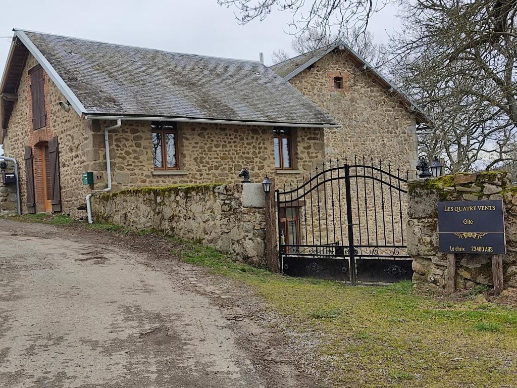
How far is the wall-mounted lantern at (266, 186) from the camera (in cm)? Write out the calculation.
Edges: (267, 176), (264, 192)
Actual size ≈ 30.1 cm
Apparent size = sqrt((267 - 264)^2 + (192 - 176)^2) = 16 px
Focal length ≈ 550 px
Distance from the camera = focal length * actual size / apparent size = 550 * 30.1 / 16 = 1034.7 cm
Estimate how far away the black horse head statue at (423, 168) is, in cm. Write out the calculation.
Edges: (421, 156), (427, 177)
Actual size ≈ 30.3 cm
Apparent size = sqrt((427 - 421)^2 + (177 - 156)^2) = 22 px
Distance from the camera = focal length * actual size / apparent size = 550 * 30.3 / 22 = 757.5 cm
